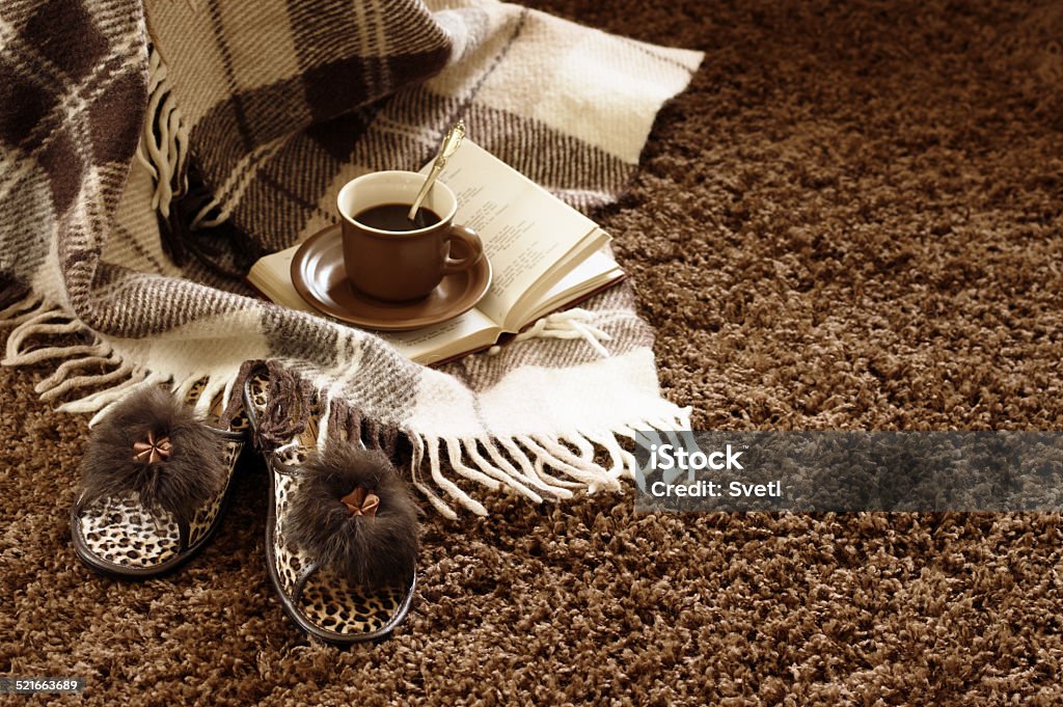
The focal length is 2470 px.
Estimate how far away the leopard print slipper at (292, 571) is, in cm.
151.9
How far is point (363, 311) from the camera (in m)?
1.704
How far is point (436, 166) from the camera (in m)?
1.671
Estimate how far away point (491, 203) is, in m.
1.742
